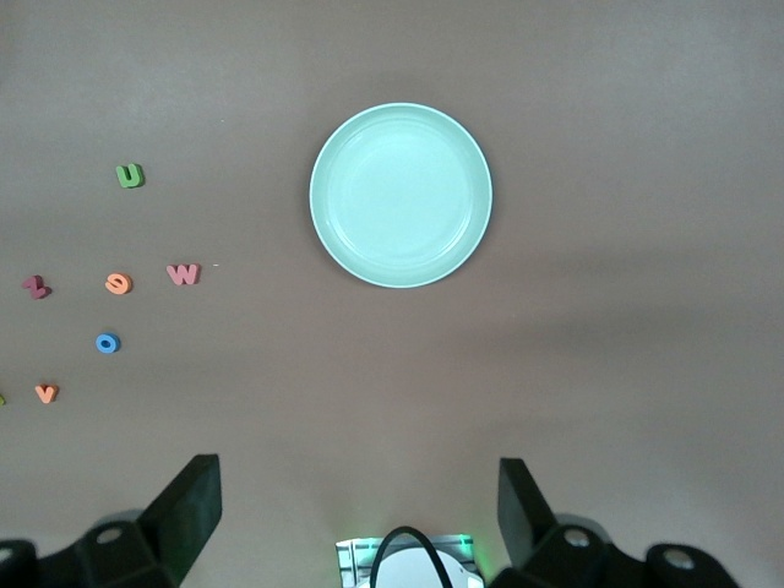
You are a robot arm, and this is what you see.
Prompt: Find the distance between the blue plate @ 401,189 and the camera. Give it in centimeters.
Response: Approximately 53.5cm

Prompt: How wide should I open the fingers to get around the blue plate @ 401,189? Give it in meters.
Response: Approximately 0.199m

